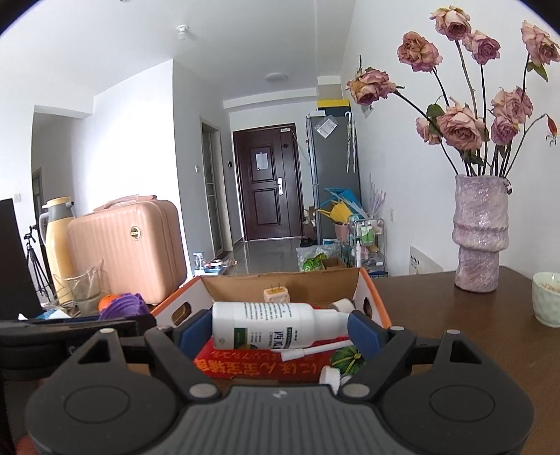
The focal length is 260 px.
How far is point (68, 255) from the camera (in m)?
0.560
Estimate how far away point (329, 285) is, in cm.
49.3
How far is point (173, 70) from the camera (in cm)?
235.4
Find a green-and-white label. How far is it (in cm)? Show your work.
Location: (277, 326)
Endpoints: (234, 325), (293, 326)
Size in pixels = sqrt((293 - 234)**2 + (326 - 325)**2) = 59 px
Physical size ~ 3.1 cm
Depth = focal length * physical size / size in pixels = 260 * 3.1 / 59 = 13.7 cm
